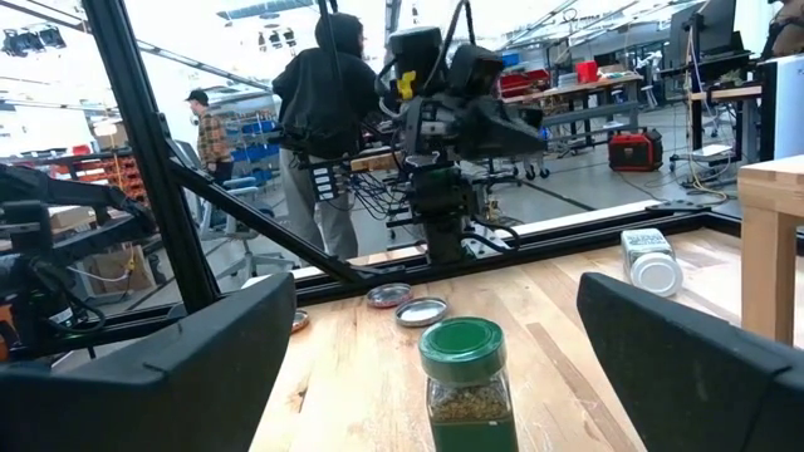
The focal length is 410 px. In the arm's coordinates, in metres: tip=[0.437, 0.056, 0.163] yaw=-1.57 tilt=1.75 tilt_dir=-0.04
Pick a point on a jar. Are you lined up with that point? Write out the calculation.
Jar: pixel (467, 384)
Where the gripper would land if it went straight down: below the picture
Gap right in the picture: about 0.007 m
Gap up in the picture: about 0.076 m
Picture right, in the arm's axes = (cos(yaw), sin(yaw)) = (cos(-1.57), sin(-1.57)) = (0.001, -1.000)
Picture up, in the arm's axes = (-sin(yaw), cos(yaw)) = (1.000, 0.001)
Move = gap right * picture right + gap up * picture up = 0.007 * (0.001, -1.000) + 0.076 * (1.000, 0.001) = (0.076, -0.007) m
Target = tip + move = (0.437, 0.056) + (0.076, -0.007) = (0.513, 0.049) m
Distance to move = sqrt(0.076^2 + (-0.007)^2) = 0.076 m
Lined up (within 0.02 m)? 0.076 >= 0.02, so no
